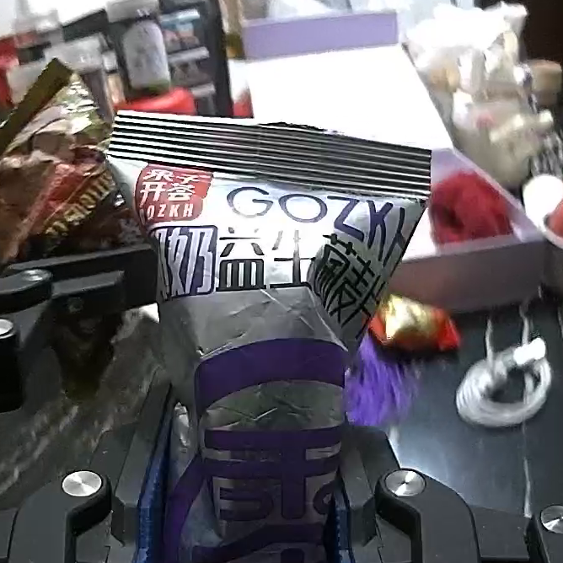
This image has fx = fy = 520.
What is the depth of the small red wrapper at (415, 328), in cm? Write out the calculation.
Real size: about 3.8 cm
Edge pixels: (407, 356), (423, 304)
Size in pixels = sqrt((423 - 407)^2 + (356 - 304)^2) = 54 px
Depth = focal length * real size / size in pixels = 520 * 3.8 / 54 = 36.6 cm
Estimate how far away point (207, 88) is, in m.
0.648
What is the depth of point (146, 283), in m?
0.147
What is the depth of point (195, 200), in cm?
9.1
